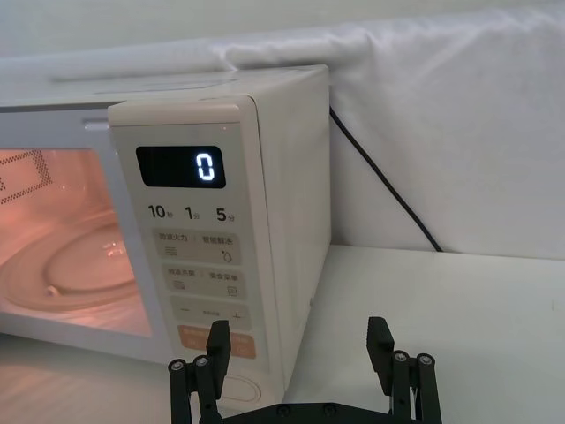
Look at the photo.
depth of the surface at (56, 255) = 452 mm
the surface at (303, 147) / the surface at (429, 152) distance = 212 mm
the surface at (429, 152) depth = 426 mm
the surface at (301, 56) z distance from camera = 413 mm
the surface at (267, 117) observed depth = 196 mm
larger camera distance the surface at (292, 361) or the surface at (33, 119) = the surface at (292, 361)
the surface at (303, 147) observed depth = 292 mm
